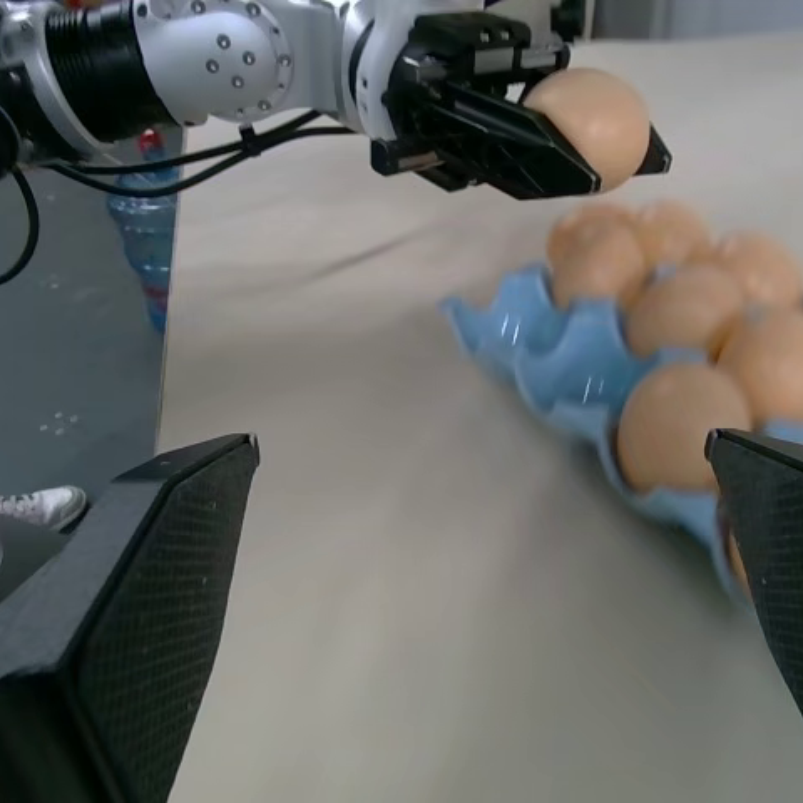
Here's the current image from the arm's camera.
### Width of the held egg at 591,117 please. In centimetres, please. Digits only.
4.4

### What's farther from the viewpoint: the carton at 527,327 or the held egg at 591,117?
carton

